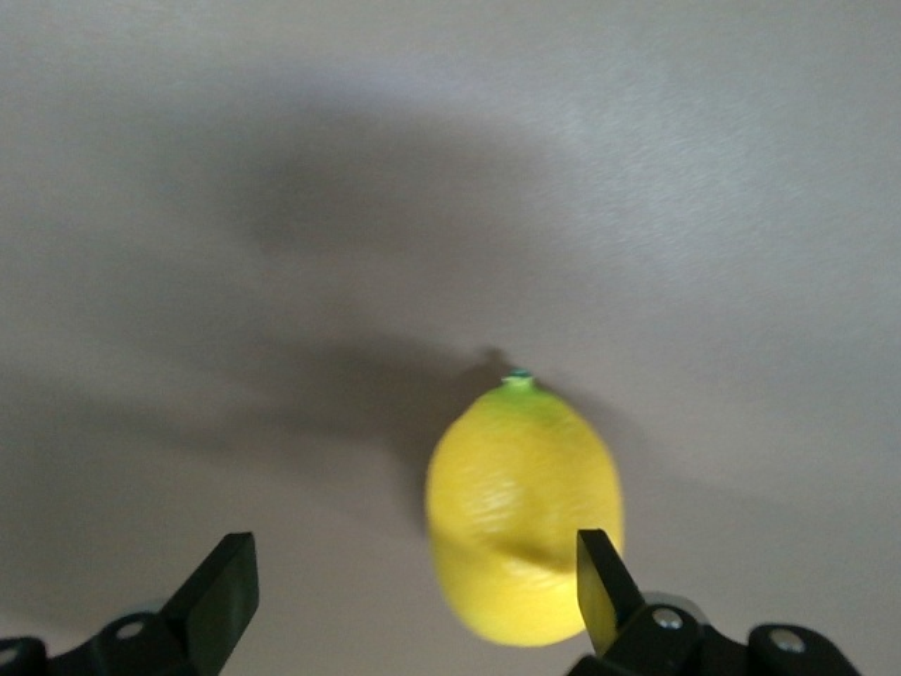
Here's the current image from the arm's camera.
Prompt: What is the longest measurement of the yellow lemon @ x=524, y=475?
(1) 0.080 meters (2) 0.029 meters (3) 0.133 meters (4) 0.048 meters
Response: 1

